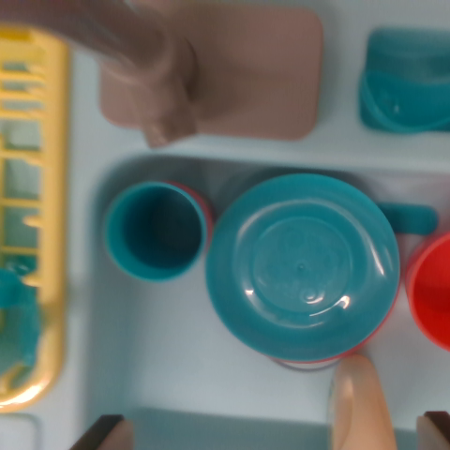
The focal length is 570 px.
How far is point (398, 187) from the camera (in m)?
0.280
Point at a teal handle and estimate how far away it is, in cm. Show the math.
Position in the image: (408, 219)
Opposite edges: (406, 232), (408, 204)
Apparent span = sqrt((408 - 406)^2 + (232 - 204)^2) = 28 px
Physical span ≈ 1.4 cm
Depth = focal length * physical span / apparent span = 570 * 1.4 / 28 = 28.5 cm
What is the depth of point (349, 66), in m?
0.244
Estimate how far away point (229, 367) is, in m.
0.303
